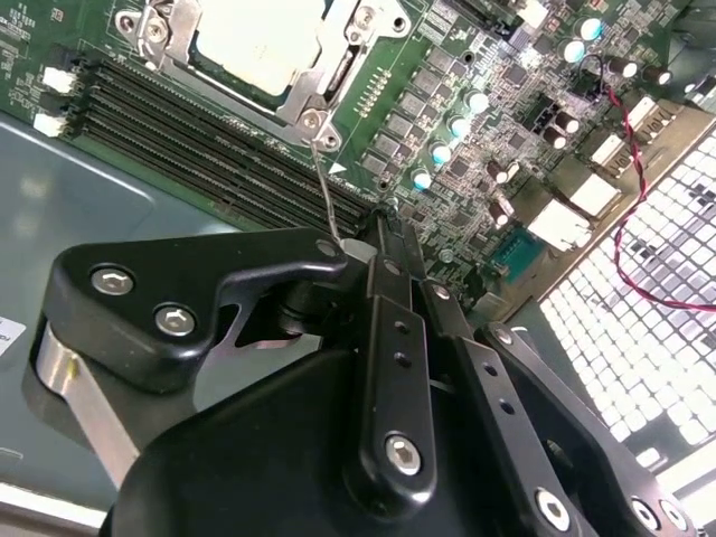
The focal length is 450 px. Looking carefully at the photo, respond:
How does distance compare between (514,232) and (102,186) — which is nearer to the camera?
(102,186)

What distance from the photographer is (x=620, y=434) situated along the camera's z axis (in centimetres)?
14.5

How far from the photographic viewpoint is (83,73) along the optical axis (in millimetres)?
177

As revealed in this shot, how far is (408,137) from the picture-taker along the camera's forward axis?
20.3 cm

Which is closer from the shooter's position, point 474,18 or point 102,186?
point 474,18

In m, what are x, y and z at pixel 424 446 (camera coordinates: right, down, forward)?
(0.010, 0.028, 0.068)

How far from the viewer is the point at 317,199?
0.716 feet

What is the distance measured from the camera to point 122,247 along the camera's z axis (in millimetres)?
81

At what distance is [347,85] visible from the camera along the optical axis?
0.187 m

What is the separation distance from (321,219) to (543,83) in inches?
4.65

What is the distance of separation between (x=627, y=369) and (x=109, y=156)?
23.4 centimetres

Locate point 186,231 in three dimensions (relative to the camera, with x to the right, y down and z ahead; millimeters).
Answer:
(-81, -16, 210)

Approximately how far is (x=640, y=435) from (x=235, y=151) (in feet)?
0.632

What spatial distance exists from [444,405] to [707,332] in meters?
0.101

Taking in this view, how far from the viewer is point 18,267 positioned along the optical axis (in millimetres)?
233

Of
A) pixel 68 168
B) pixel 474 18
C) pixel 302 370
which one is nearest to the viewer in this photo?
pixel 302 370

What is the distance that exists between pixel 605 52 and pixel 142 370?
0.687 feet

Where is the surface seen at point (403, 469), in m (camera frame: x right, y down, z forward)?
(0.007, 0.029, 0.063)

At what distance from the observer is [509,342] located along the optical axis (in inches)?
4.63

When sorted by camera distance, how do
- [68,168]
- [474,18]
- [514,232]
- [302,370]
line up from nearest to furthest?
[302,370], [474,18], [68,168], [514,232]

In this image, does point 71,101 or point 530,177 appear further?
point 530,177

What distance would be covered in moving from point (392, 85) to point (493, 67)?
4.4 cm

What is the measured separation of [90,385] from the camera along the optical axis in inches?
2.75
